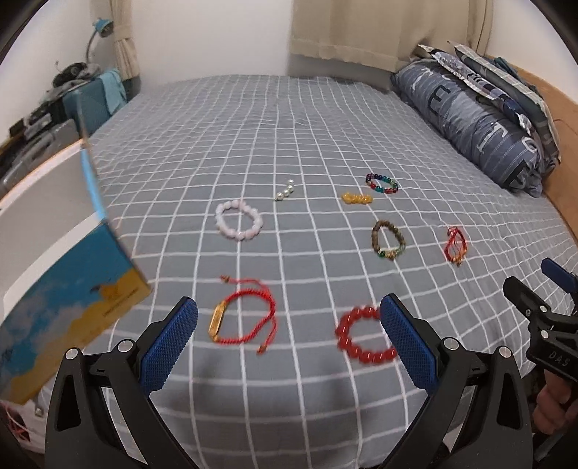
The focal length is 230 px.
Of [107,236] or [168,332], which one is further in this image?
[107,236]

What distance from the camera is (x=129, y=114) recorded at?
676mm

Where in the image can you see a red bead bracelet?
(363,335)

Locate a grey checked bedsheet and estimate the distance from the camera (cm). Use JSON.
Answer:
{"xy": [290, 143], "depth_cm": 50.3}

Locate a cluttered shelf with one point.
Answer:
(41, 118)

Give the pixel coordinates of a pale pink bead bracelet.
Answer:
(238,220)

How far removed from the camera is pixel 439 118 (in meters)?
0.71

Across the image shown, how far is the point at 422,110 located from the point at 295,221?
99.9 centimetres

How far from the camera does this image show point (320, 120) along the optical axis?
660 mm

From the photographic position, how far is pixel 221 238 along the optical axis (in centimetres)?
27.7

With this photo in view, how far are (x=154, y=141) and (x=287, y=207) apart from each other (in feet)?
1.56

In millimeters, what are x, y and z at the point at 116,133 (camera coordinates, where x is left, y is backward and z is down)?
(612, -566, -362)

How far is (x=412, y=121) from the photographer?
0.80m

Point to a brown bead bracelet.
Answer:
(387,239)

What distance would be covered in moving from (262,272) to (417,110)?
44.85 inches

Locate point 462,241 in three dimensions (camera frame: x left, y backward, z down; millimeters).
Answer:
(-302, -305, 11)

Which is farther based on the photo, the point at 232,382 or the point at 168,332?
the point at 232,382

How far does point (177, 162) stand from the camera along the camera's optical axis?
42.0 cm

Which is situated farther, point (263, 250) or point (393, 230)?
point (393, 230)

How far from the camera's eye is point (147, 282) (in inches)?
8.74

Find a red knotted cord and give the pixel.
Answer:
(455, 244)

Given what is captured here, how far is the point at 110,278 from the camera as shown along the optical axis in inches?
6.23

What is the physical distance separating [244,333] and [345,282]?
124 millimetres
